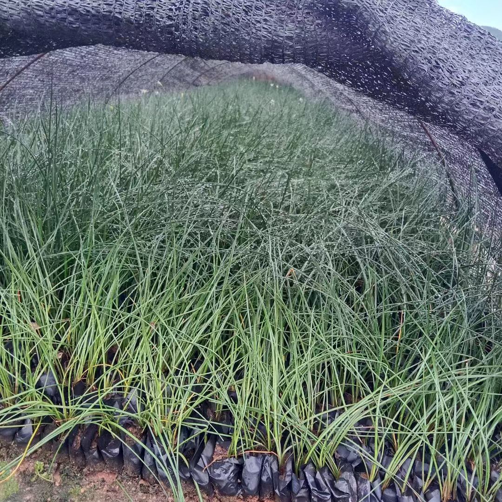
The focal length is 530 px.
Q: What depth would a depth sensor at the camera report for the plastic seedling pot at (203, 465), in centimeters? No need to be exact. Say it as you would aloud.
A: one hundred nine centimetres
Q: What's the z-distance of the surface at (160, 404) from the camera, in centimeters? No need to be exact. Say it as you would aloud.
A: one hundred ten centimetres
Q: I'd like the distance from the camera to the surface at (92, 344). In centimeters, please. No need to be exact. Say it as you would aloud.
A: one hundred twenty-one centimetres
